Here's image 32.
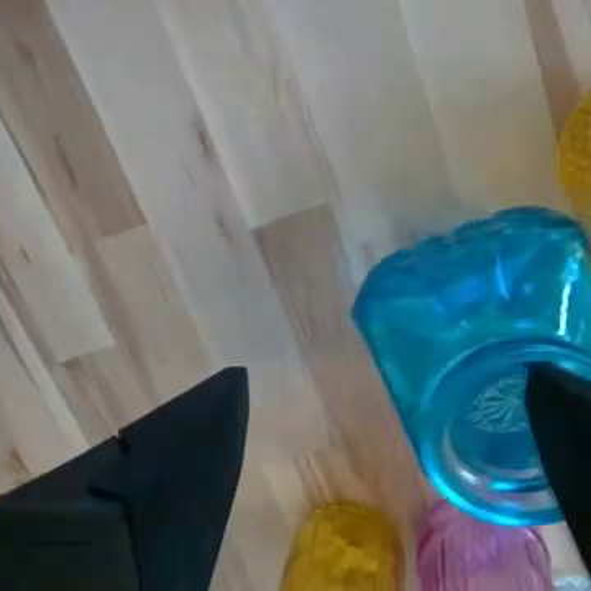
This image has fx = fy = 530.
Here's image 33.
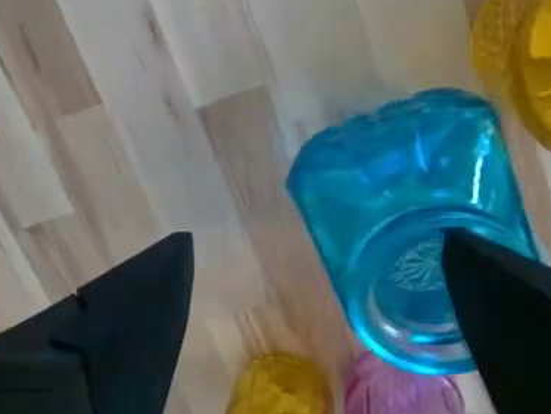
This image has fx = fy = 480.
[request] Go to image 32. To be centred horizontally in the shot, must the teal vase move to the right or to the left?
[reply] left
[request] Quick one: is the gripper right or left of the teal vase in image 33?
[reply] left
